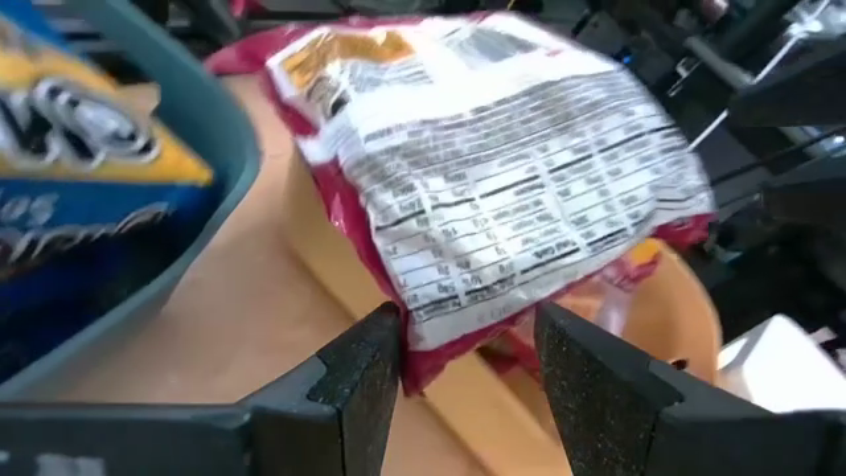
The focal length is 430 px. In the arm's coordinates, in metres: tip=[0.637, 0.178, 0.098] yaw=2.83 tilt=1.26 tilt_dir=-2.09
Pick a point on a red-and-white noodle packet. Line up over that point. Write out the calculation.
Red-and-white noodle packet: at (489, 172)
Going straight down, the gripper lands at: (466, 317)
Gap right in the picture ≈ -0.005 m (measured parallel to the ground, though from here the point appears right of the landing spot)
Gap up in the picture ≈ 0.033 m
Picture right, in the arm's axes = (cos(yaw), sin(yaw)) = (cos(2.83), sin(2.83)) = (-0.952, 0.307)
Picture up, in the arm's axes = (-sin(yaw), cos(yaw)) = (-0.307, -0.952)
Move = gap right × picture right + gap up × picture up = -0.005 × (-0.952, 0.307) + 0.033 × (-0.307, -0.952) = (-0.005, -0.033) m
Goal = tip + move = (0.637, 0.178) + (-0.005, -0.033) = (0.632, 0.145) m
Length of the move = √((-0.005)² + (-0.033)²) = 0.033 m
Already lined up (within 0.02 m)? 0.033 ≥ 0.02, so no
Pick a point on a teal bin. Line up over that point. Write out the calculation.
Teal bin: at (198, 172)
Going straight down, the gripper lands at: (466, 317)
Gap right in the picture ≈ -0.072 m
Gap up in the picture ≈ 0.020 m
Picture right, in the arm's axes = (cos(yaw), sin(yaw)) = (cos(2.83), sin(2.83)) = (-0.952, 0.307)
Picture up, in the arm's axes = (-sin(yaw), cos(yaw)) = (-0.307, -0.952)
Move = gap right × picture right + gap up × picture up = -0.072 × (-0.952, 0.307) + 0.020 × (-0.307, -0.952) = (0.062, -0.041) m
Goal = tip + move = (0.637, 0.178) + (0.062, -0.041) = (0.699, 0.137) m
Length of the move = √(0.062² + (-0.041)²) = 0.074 m
Already lined up (within 0.02 m)? 0.074 ≥ 0.02, so no
